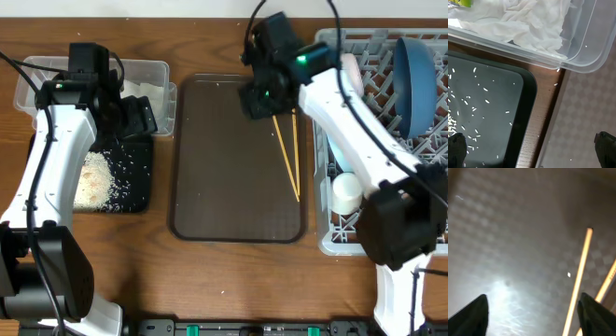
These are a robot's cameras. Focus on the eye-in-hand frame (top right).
**The gripper needs to line up with the black tray seen at column 499, row 109; what side-to-side move does that take? Reply in plain English.**
For the black tray seen at column 499, row 109: 4.2 centimetres to the left.

**What depth does the camera see the black tray seen at column 499, row 109 at? Reply in plain English.**
The camera is 22.2 centimetres from the black tray seen at column 499, row 109.

